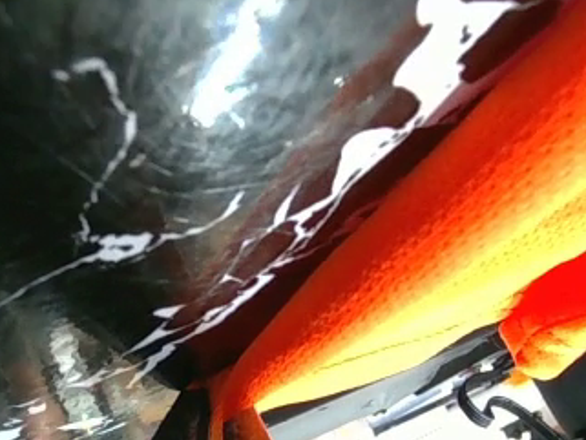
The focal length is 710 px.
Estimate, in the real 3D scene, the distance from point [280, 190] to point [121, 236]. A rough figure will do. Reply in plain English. Point [121, 236] lies at a distance from point [280, 190] of about 2 centimetres.
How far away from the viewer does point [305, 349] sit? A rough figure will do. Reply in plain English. Point [305, 349] sits 11 centimetres from the camera.
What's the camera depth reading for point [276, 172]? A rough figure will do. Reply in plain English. Point [276, 172] has a depth from the camera of 7 centimetres.
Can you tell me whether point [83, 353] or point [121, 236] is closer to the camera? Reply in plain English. Measured from the camera, the closer of point [83, 353] and point [121, 236] is point [121, 236].
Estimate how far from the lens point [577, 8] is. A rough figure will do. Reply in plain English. From the viewpoint of this photo, point [577, 8] is 7 centimetres away.
